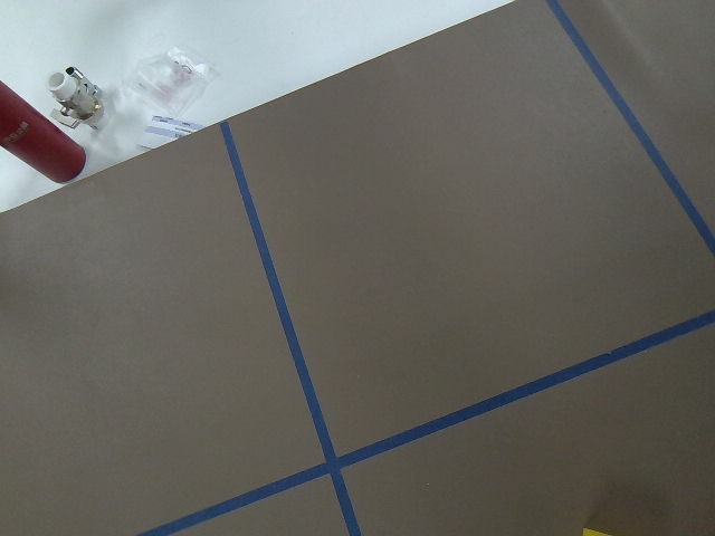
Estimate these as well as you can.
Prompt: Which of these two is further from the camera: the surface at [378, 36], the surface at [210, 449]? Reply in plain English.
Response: Comparing the surface at [210, 449] and the surface at [378, 36], the more distant object is the surface at [378, 36].

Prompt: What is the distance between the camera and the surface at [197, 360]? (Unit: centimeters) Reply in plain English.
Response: In camera coordinates, the surface at [197, 360] has a depth of 52.7 centimetres.

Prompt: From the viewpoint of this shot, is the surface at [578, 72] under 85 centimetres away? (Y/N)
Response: Y

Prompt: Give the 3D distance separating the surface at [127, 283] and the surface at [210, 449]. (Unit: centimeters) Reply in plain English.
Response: The real-world distance between the surface at [127, 283] and the surface at [210, 449] is approximately 20.4 centimetres.

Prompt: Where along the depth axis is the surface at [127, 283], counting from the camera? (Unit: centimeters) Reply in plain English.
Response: The estimated depth of the surface at [127, 283] from the camera is 56.5 centimetres.

